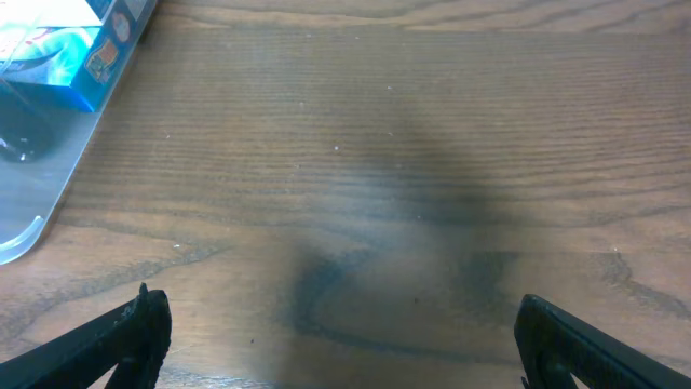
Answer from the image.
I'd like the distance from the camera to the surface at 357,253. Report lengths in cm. 18.9 centimeters.
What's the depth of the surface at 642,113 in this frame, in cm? 23.4 centimeters.
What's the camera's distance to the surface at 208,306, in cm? 17.6 centimeters.
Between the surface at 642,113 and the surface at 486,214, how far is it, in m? 0.141 meters.
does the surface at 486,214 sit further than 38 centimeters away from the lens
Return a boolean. False
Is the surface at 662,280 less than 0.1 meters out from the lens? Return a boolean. False
